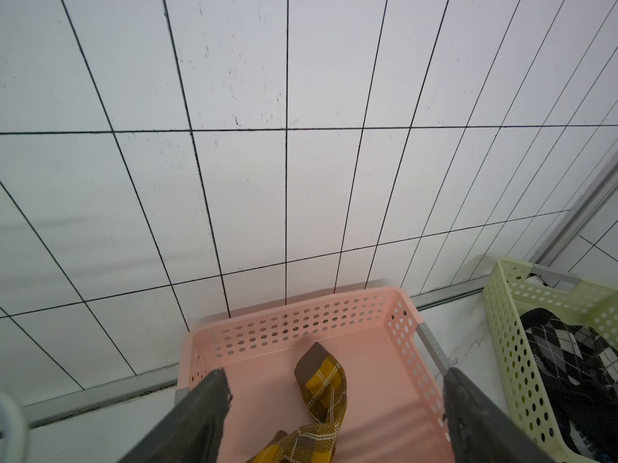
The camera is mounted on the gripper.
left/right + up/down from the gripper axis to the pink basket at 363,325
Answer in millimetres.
60 mm right, 220 mm down
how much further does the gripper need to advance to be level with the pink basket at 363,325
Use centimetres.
24.1 cm
